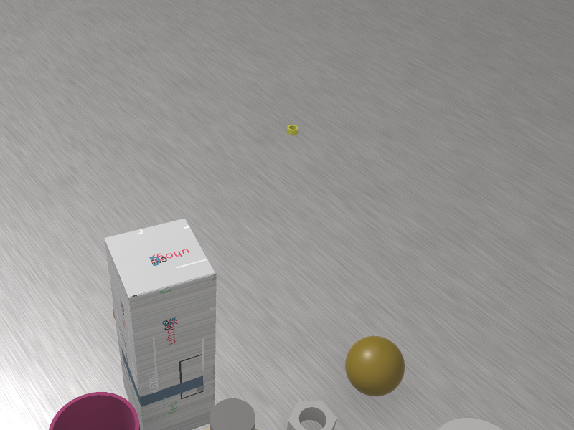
Relative to the camera, the box at 165,324 sits at a depth of 20 inches.
The distance of the box at 165,324 from the ball at 374,365 is about 8 inches.
The distance from the spot at 181,51 to the spot at 388,393 is 30 inches.
The vector from the spot at 541,297 to the spot at 234,403 has a length of 18 inches.
Depth-wise, the spot at 236,90 exceeds the spot at 541,297 by 12 inches.
Of the spot at 234,403 and the ball at 374,365, the camera is closer to the spot at 234,403.
The spot at 123,263 sits 19 inches from the camera.
Measured in 3D, the distance from the spot at 123,263 to the spot at 85,416 is 6 inches.
